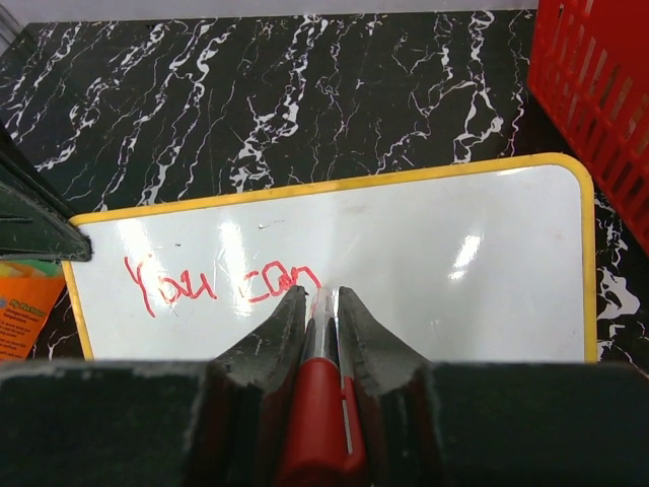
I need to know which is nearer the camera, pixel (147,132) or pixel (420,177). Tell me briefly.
Pixel (420,177), I think.
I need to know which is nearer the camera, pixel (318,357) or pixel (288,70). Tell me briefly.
Pixel (318,357), I think.
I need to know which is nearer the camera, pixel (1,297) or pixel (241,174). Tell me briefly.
Pixel (1,297), I think.
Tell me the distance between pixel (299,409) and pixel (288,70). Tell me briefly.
Just about 485 millimetres.
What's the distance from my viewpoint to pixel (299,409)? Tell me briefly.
It's about 77 millimetres away.
